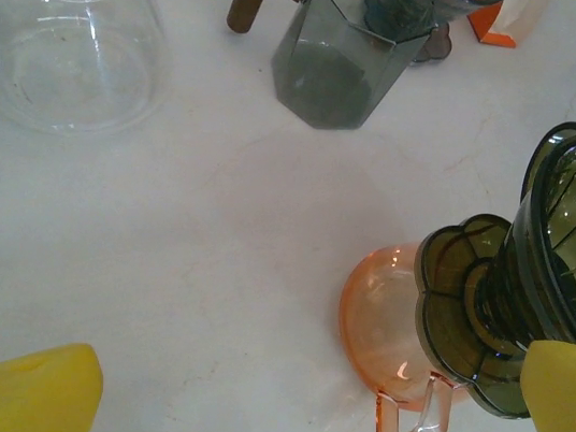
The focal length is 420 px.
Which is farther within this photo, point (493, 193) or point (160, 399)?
point (493, 193)

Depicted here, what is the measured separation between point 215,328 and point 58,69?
0.648 feet

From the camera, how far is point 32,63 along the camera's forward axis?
0.276m

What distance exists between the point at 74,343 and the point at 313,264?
0.145 meters

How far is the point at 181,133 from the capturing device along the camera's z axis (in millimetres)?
289

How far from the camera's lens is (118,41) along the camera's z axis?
30.1 cm

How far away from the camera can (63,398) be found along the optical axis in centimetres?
8.4

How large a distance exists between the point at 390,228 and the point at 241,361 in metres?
0.142

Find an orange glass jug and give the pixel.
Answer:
(384, 326)

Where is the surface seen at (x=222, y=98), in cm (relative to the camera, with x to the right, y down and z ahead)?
(-4.7, -8.6, 31.0)

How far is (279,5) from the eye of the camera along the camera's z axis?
0.363 m

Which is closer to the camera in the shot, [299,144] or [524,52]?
[299,144]

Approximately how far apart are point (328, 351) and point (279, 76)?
200 mm

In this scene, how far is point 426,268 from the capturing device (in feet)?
0.642

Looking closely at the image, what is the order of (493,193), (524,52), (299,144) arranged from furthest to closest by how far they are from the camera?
(524,52), (493,193), (299,144)

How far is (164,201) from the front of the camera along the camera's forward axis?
268 mm

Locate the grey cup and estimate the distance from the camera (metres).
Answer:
(330, 52), 0.267 metres

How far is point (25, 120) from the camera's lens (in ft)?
0.854

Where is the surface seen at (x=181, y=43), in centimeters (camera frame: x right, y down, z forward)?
(-8.0, -13.0, 31.7)

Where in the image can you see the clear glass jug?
(77,52)
